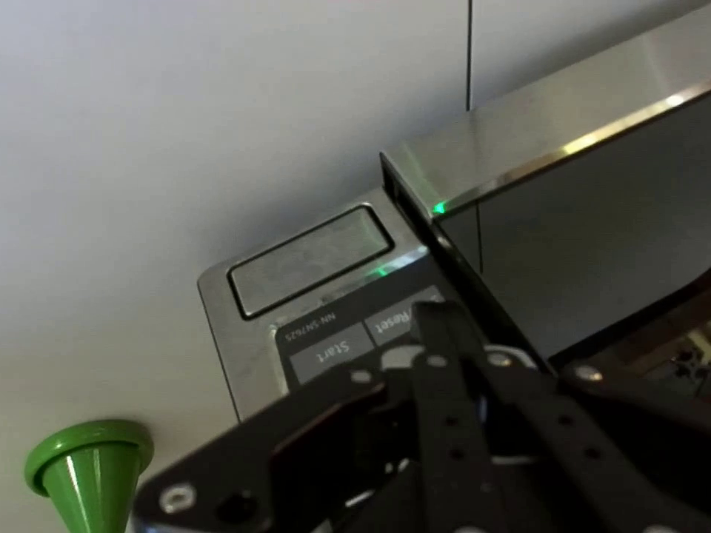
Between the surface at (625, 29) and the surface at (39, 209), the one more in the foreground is the surface at (39, 209).
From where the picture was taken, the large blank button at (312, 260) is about 21.4 centimetres away.
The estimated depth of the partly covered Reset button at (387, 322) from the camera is 19.3 centimetres.
